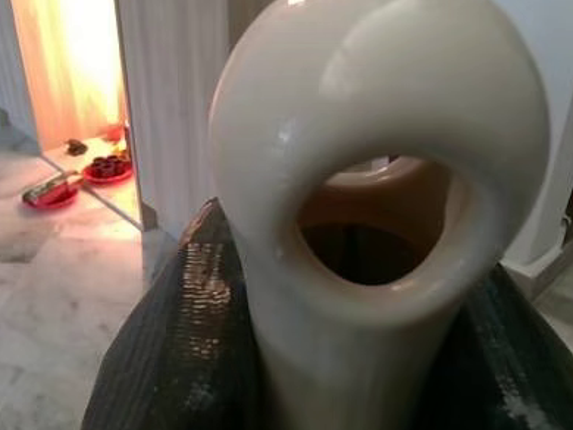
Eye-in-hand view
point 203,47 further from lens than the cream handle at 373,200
Yes.
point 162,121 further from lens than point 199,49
Yes.
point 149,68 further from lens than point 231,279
Yes.
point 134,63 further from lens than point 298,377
Yes.
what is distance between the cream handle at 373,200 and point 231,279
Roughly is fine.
2 cm.
